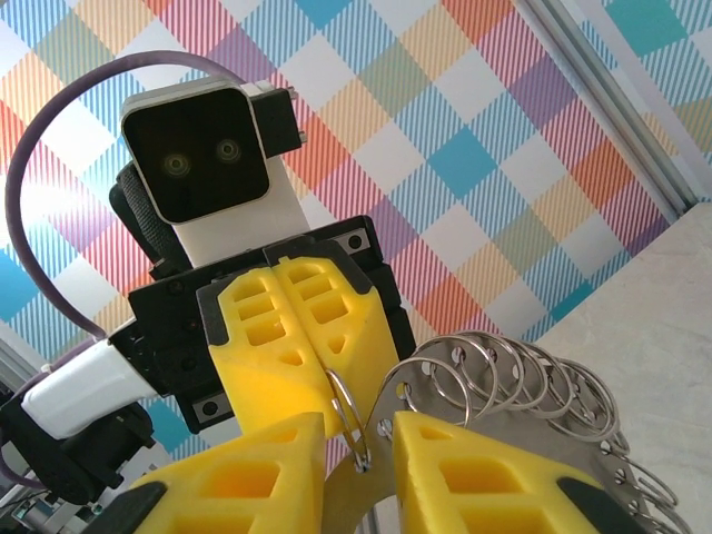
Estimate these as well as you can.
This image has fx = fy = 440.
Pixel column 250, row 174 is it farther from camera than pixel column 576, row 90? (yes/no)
no
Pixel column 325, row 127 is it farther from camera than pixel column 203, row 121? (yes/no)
yes
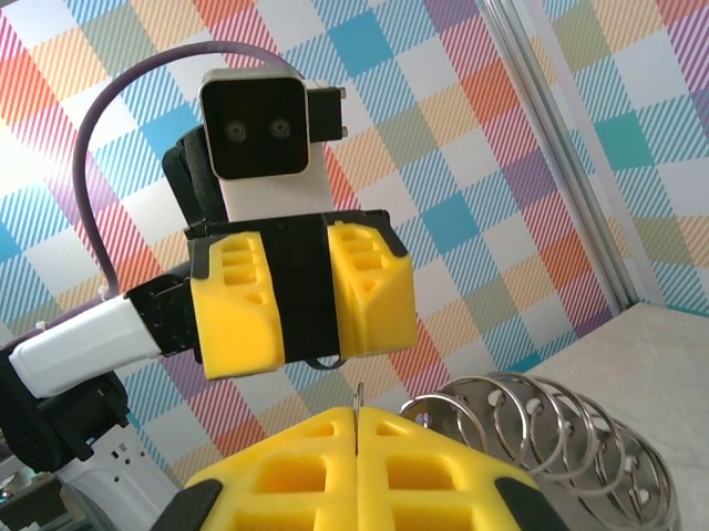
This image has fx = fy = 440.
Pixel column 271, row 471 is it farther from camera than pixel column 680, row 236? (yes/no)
no
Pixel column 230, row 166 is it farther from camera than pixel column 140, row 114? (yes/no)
no
